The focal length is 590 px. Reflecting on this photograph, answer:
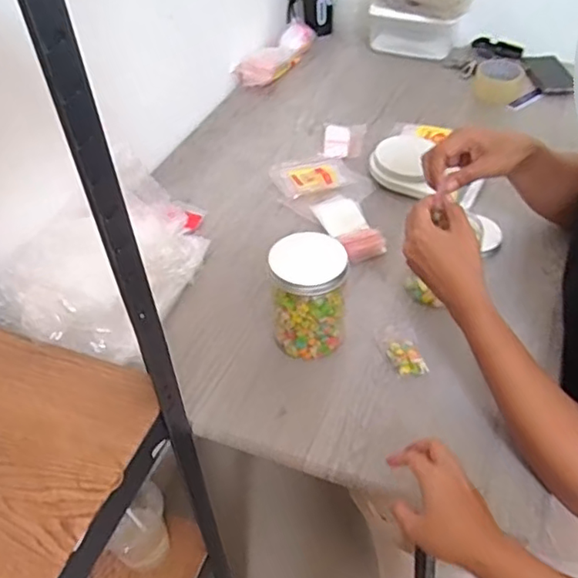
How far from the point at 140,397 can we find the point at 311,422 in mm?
198

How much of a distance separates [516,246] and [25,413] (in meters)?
0.68

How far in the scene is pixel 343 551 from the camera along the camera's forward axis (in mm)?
1244

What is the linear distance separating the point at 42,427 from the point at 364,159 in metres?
0.70

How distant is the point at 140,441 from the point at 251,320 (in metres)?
0.26

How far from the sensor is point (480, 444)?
2.051 feet

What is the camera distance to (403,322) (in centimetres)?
75.8

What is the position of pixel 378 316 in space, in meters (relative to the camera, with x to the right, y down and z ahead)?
(0.118, 0.036, 0.772)

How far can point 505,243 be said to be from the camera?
86.3 centimetres

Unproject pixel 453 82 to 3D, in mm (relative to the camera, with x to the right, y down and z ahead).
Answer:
(351, -440, 1251)

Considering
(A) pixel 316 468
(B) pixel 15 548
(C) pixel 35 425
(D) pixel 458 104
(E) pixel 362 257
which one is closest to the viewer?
(B) pixel 15 548

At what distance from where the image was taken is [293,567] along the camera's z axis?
4.060 ft

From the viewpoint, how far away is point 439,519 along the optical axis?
0.46m

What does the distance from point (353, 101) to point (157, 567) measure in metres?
0.93

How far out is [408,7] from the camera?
1.30m

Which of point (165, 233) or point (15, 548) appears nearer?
point (15, 548)

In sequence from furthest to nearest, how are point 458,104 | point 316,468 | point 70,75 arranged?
point 458,104 > point 316,468 > point 70,75

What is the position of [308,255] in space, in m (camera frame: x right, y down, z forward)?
(0.022, -0.038, 0.670)

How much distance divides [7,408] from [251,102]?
849 mm

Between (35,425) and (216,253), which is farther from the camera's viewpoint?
(216,253)

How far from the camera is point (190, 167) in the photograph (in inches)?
41.42

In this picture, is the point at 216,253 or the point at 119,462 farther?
the point at 216,253

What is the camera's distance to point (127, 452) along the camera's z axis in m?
0.54
